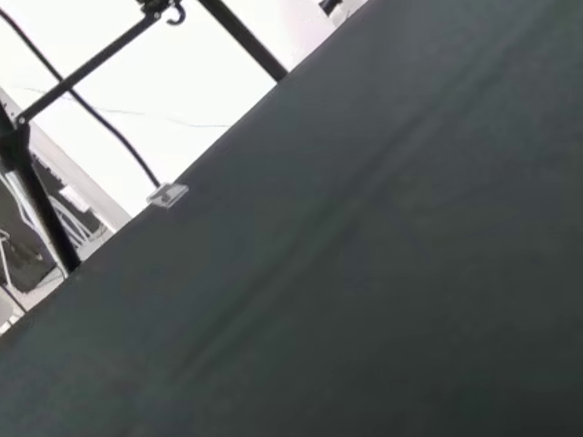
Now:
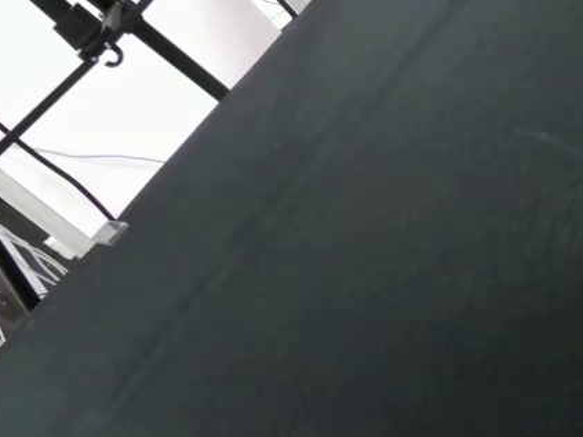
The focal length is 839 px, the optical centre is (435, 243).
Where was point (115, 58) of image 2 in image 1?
[176, 17]
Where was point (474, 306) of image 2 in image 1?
out of view
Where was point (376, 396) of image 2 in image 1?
[502, 402]
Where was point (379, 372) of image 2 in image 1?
[504, 377]
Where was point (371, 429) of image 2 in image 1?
[499, 436]
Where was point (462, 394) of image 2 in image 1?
out of view
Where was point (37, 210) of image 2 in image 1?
[58, 159]
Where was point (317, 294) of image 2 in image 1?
[420, 285]
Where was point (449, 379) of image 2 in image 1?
out of view
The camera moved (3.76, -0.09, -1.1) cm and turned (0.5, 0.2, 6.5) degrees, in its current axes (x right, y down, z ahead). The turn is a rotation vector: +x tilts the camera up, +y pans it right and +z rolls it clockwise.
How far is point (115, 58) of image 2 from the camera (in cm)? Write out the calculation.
Same point in image 1: (176, 17)
Lens distortion: small
Without the rotation = (176, 17) rotated by (-0.5, -0.2, -6.5) degrees = (150, 55)
Shift in x = 150 − 115 = 35 px
Pixels from centre = 150 − 435 = -285 px
Depth = (focal length × move right − pixels from centre × move ahead) ÷ shift = (839 × 3.76 − (-285) × (-1.1)) ÷ 35 = (3154.64 − 313.5) ÷ 35 = 2841.14 ÷ 35 = 81.2 cm
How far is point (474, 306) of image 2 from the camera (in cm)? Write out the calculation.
Same point in image 1: out of view, so can't triangulate
Depth ≈ 22.8 cm
